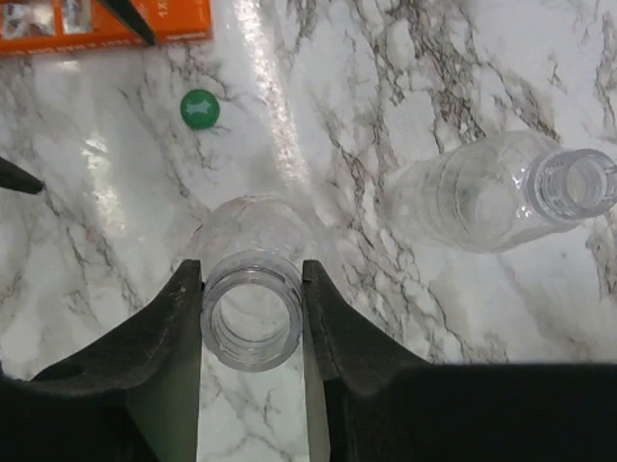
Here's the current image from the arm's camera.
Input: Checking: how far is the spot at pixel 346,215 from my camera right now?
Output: Looks like 16.1 inches.
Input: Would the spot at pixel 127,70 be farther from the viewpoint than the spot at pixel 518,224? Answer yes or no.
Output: Yes.
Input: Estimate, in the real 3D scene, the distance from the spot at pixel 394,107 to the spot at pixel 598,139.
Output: They're about 6.6 inches apart.
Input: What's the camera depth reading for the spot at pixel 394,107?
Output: Roughly 16.1 inches from the viewpoint.
